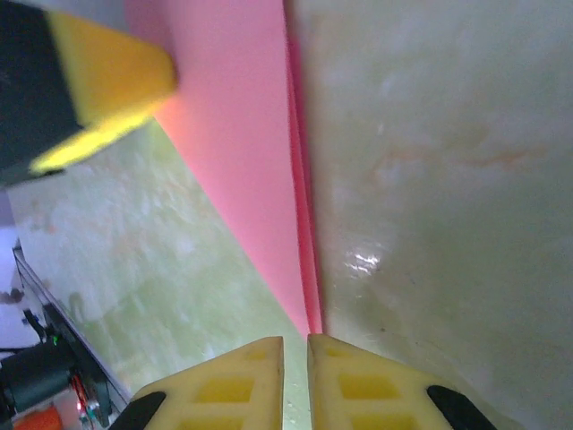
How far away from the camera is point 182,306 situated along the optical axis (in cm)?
18.1

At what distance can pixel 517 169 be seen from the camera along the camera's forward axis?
0.07 meters

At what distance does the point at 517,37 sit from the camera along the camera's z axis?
0.06 meters

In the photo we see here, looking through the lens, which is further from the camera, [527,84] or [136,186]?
[136,186]

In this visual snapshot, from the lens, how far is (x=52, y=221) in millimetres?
350

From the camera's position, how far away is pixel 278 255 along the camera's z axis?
119 millimetres

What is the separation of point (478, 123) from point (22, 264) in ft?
2.35

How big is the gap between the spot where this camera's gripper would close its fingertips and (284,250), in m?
0.03

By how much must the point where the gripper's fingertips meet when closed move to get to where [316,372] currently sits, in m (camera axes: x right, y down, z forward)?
(0.004, -0.005, -0.022)

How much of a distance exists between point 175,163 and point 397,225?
4.10 inches

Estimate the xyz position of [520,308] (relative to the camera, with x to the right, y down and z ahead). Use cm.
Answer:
(4.7, 1.9, 7.0)

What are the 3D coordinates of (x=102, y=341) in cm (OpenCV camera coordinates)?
(-17.2, 11.6, 31.9)

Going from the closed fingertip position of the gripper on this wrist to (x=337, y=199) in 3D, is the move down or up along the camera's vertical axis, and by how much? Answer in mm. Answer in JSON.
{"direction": "up", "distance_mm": 41}

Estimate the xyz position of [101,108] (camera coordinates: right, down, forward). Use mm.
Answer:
(-62, -35, 114)

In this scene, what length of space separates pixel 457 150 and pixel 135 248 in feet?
0.62

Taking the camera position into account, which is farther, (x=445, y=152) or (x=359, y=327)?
(x=359, y=327)

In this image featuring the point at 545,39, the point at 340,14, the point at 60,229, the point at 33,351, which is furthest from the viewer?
the point at 33,351

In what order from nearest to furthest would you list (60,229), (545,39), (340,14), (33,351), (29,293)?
(545,39) → (340,14) → (60,229) → (33,351) → (29,293)

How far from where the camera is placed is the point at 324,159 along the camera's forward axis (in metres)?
0.10

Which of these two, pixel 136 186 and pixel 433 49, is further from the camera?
pixel 136 186

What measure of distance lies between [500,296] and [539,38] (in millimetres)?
49

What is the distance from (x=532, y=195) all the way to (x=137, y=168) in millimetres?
171

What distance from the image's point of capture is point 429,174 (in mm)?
77

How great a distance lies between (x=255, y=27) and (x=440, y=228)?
3.02 inches

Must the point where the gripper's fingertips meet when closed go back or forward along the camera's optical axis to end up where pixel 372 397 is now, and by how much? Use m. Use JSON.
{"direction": "back", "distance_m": 0.021}

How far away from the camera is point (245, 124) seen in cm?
11.5

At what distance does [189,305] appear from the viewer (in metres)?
0.17
